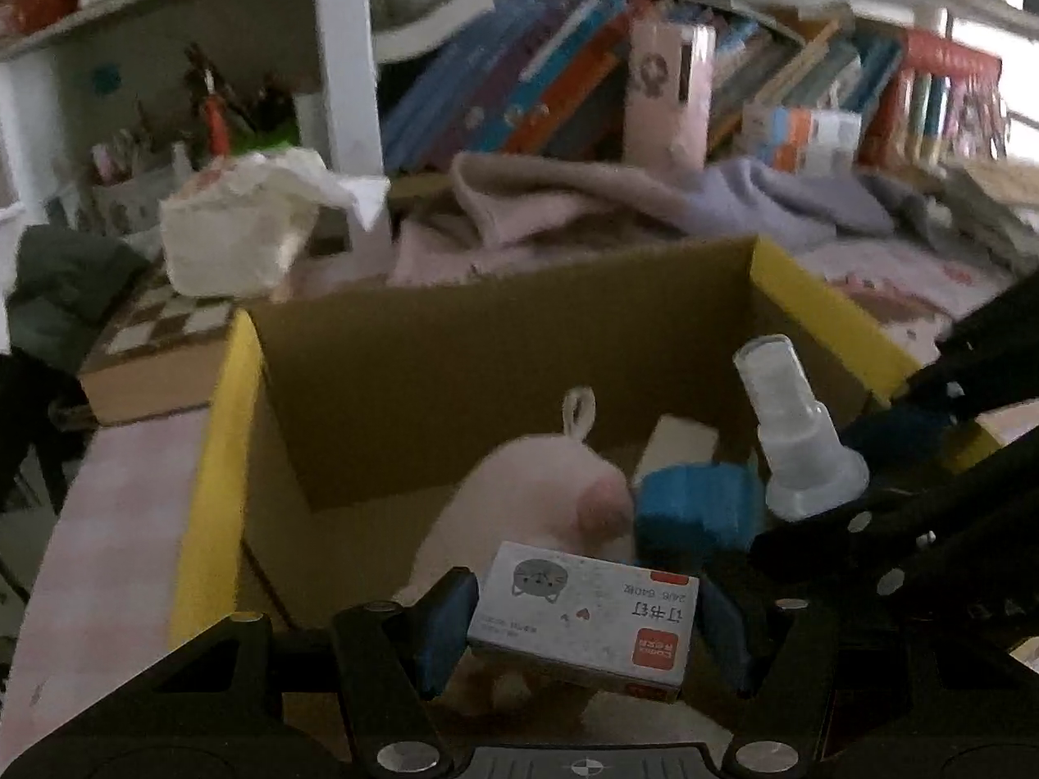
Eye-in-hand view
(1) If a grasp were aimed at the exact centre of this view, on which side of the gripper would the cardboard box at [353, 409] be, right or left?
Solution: left
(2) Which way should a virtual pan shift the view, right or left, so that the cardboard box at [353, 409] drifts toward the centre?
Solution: left
